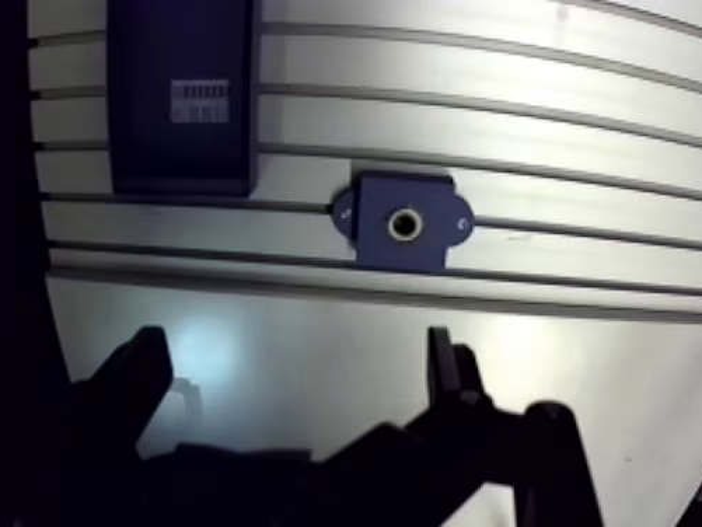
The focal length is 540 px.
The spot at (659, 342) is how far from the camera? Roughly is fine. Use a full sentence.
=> Relative to the camera, the spot at (659, 342) sits at a depth of 0.48 meters.
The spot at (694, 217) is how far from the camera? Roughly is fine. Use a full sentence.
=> Relative to the camera, the spot at (694, 217) sits at a depth of 0.43 meters.
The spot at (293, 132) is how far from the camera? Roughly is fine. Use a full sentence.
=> Relative to the camera, the spot at (293, 132) sits at a depth of 0.43 meters.
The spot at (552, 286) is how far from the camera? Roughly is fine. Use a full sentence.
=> Relative to the camera, the spot at (552, 286) sits at a depth of 0.47 meters.
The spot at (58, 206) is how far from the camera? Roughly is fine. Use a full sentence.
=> Relative to the camera, the spot at (58, 206) sits at a depth of 0.47 meters.
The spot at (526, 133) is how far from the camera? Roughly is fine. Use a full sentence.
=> Relative to the camera, the spot at (526, 133) sits at a depth of 0.42 meters.
